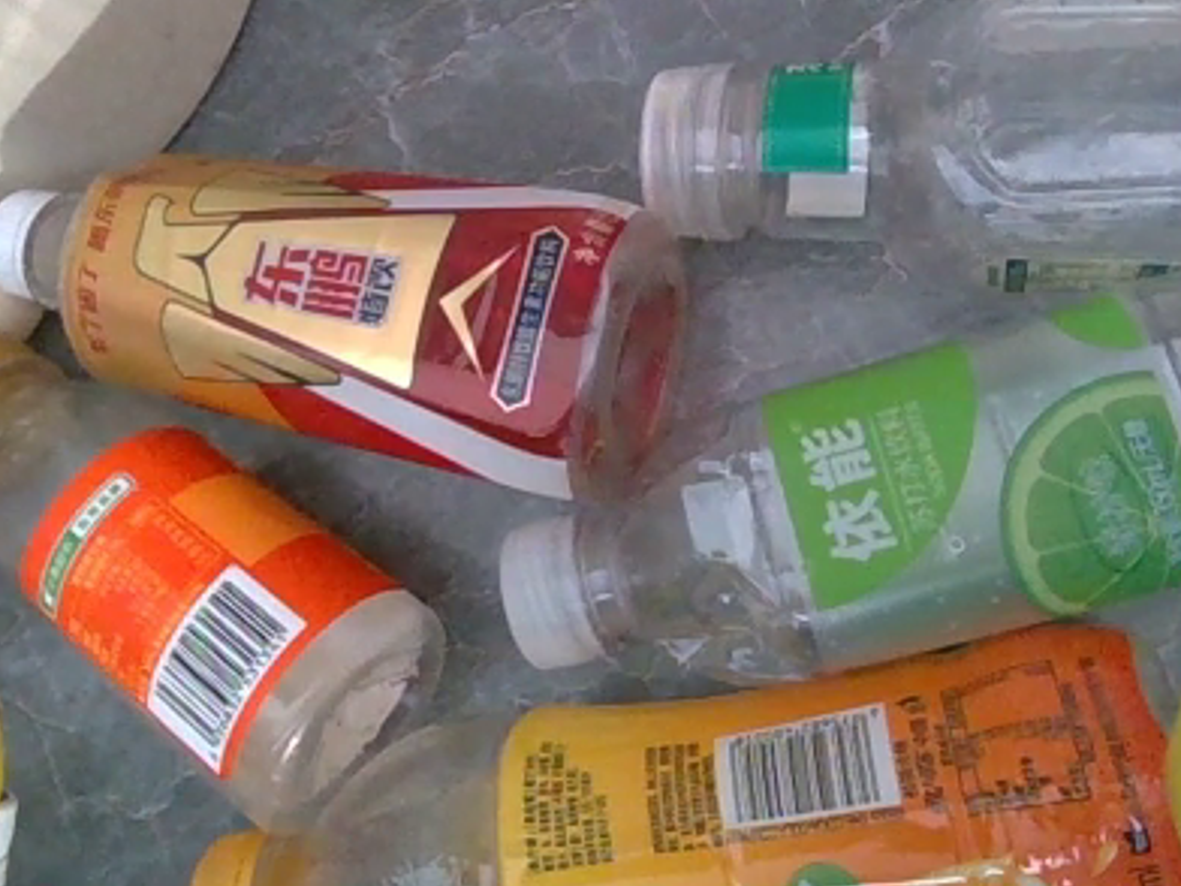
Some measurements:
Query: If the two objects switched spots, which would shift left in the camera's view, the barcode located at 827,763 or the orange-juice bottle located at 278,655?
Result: The barcode
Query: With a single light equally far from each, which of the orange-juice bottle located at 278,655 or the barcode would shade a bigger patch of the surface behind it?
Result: The orange-juice bottle
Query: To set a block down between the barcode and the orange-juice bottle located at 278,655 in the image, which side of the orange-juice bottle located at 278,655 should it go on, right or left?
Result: Right
